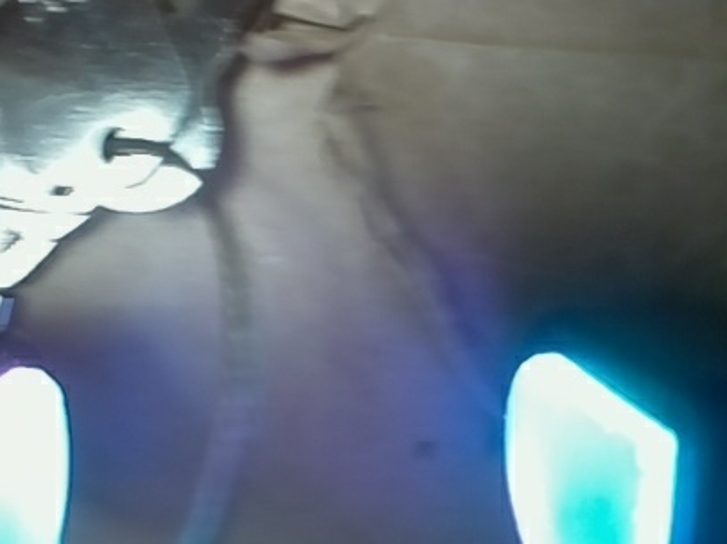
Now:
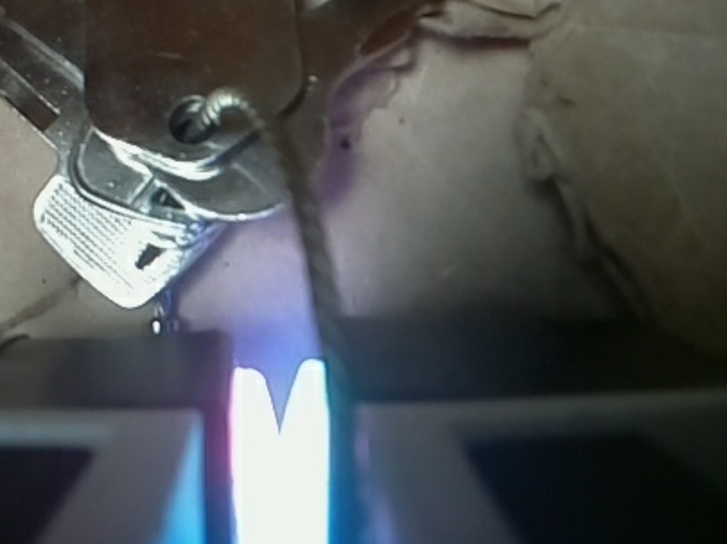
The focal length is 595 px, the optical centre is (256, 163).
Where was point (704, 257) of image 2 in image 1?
[493, 250]
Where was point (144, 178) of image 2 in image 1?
moved
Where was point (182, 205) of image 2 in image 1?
moved
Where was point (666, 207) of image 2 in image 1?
[459, 203]
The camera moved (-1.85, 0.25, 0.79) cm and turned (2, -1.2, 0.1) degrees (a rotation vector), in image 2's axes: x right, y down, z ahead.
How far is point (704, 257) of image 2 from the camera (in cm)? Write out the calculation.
Same point in image 1: (493, 250)
Lens distortion: too large to triangulate
Estimated depth: about 6.0 cm
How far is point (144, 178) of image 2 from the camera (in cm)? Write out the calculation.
Same point in image 1: it moved, so can't triangulate
Estimated depth: about 6.5 cm
